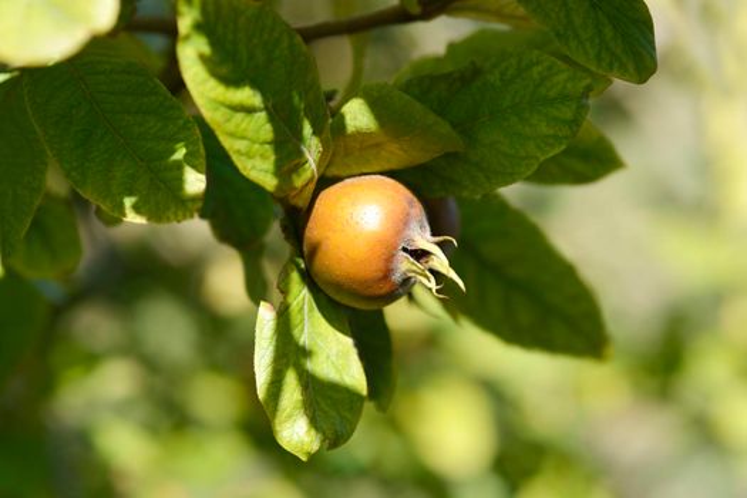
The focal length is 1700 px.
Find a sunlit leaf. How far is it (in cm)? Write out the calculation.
Position in the image: (498, 121)
Endpoints: (396, 177), (582, 74)
Span in pixels = √((582 − 396)² + (177 − 74)²) = 213 px
Actual span ≈ 5.3 cm
Distance from the camera = focal length × actual span / span in pixels = 1700 × 5.3 / 213 = 42.3 cm
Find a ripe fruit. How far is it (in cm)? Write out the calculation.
Position in the image: (372, 242)
Endpoints: (309, 215), (463, 285)
Span in pixels = √((463 − 309)² + (285 − 215)²) = 169 px
Actual span ≈ 4.1 cm
Distance from the camera = focal length × actual span / span in pixels = 1700 × 4.1 / 169 = 41.2 cm
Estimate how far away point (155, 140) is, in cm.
40.4
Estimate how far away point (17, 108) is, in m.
0.428
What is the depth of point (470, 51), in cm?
47.9
